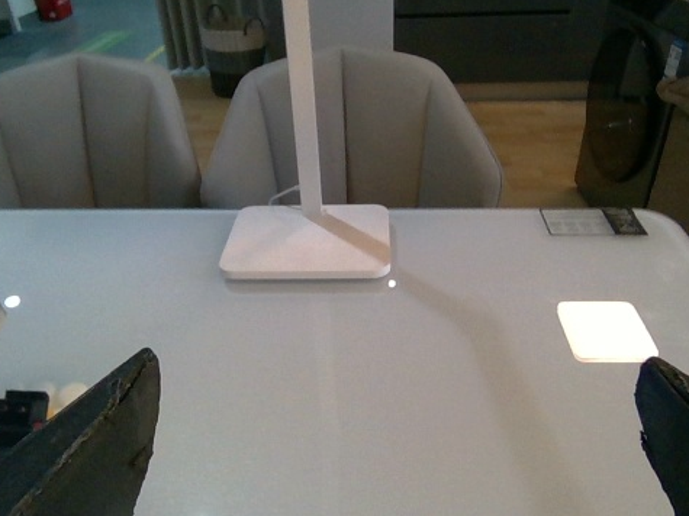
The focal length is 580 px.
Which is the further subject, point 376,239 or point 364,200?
point 364,200

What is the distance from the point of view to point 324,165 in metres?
1.044

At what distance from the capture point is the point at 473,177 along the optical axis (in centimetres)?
95.5

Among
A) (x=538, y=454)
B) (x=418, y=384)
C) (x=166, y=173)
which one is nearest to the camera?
(x=538, y=454)

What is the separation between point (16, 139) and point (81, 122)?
11.5 cm

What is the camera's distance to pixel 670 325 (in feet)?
2.165

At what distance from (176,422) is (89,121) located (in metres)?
0.707

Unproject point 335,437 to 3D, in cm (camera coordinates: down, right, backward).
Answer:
(16.6, -0.8, -54.0)

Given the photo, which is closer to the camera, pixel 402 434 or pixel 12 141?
pixel 402 434

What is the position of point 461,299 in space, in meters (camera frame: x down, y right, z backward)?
(0.051, 0.144, -0.712)

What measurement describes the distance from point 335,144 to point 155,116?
318mm

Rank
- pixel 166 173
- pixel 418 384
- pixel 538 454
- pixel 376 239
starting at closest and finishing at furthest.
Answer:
pixel 538 454, pixel 418 384, pixel 376 239, pixel 166 173

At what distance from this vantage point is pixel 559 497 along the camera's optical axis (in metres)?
0.483

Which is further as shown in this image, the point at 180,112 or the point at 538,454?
the point at 180,112

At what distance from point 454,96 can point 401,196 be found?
7.78 inches

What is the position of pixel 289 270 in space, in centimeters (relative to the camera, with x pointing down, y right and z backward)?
(1.5, -6.9, -73.1)

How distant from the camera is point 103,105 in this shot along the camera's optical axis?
1033 mm

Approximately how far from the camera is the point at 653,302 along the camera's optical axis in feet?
2.284

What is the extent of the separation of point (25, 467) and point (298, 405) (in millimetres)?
516

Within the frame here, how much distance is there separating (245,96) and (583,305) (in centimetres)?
62.3

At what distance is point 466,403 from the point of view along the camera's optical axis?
1.870 feet

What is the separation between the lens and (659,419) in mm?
93

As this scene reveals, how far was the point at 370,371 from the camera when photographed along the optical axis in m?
0.611
